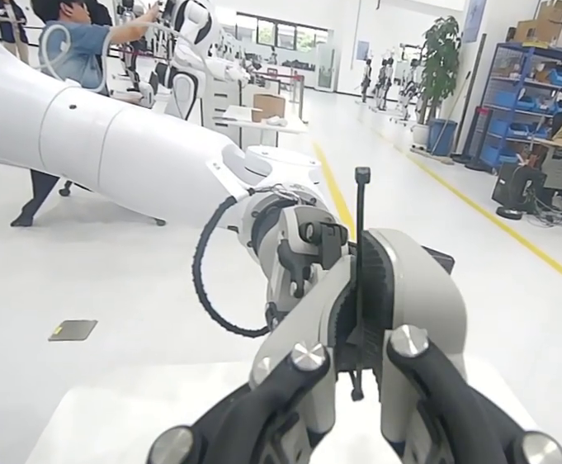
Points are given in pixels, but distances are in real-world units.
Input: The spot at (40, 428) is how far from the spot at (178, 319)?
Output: ~1.9 feet
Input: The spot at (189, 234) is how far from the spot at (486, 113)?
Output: ~14.2 feet
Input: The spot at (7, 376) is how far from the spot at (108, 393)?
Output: ~3.9 feet
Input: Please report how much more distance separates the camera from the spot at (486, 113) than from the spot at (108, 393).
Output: ~13.6 feet
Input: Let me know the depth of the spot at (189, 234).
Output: ~8.1 feet
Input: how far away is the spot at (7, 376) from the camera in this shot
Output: ~4.7 feet
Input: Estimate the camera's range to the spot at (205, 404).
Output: ~1.5 feet
